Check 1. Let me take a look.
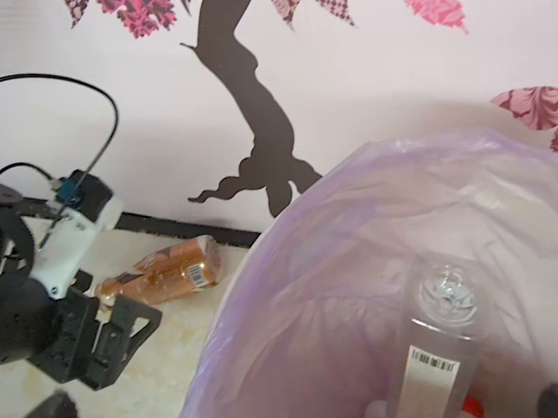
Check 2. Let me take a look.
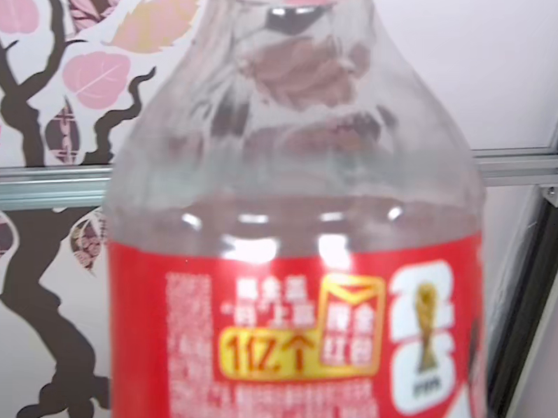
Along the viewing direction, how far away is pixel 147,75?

About 46.0 cm from the camera.

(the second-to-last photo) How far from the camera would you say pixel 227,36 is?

Approximately 46.0 cm.

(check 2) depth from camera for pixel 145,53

Looks like 44.7 cm.

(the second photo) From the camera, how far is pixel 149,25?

The depth is 43.2 cm.

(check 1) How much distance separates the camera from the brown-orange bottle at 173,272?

It's 55.9 cm away.

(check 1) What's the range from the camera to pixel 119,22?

Maybe 48.2 cm.

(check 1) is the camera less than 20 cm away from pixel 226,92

No.

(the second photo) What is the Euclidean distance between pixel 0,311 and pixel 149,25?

That's roughly 39.7 cm.

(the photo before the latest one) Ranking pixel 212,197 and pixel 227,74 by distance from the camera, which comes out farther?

Looks like pixel 212,197.

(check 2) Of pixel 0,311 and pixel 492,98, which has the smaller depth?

Pixel 492,98 is nearer.

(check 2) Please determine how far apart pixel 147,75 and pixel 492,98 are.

They're about 36.9 cm apart.

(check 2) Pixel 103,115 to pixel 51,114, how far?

About 4.8 cm apart.

